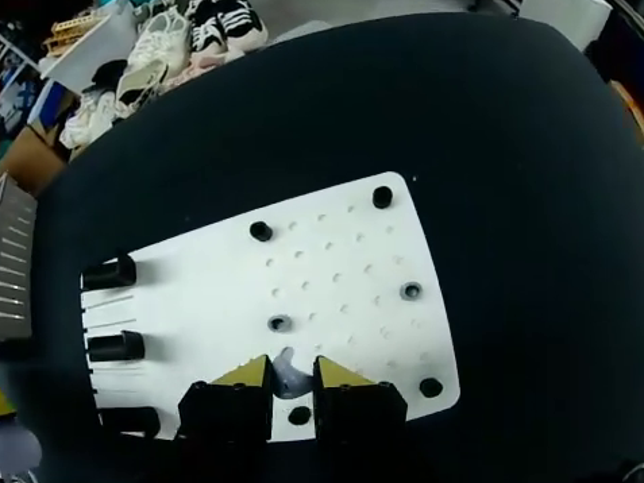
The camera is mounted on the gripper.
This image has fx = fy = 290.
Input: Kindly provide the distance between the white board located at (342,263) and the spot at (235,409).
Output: about 0.116 m
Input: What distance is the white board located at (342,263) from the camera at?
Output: about 0.175 m
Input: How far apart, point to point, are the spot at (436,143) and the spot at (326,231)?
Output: about 0.110 m
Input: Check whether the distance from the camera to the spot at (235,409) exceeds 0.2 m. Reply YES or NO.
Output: NO
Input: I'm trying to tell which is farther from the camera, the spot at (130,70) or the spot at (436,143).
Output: the spot at (130,70)
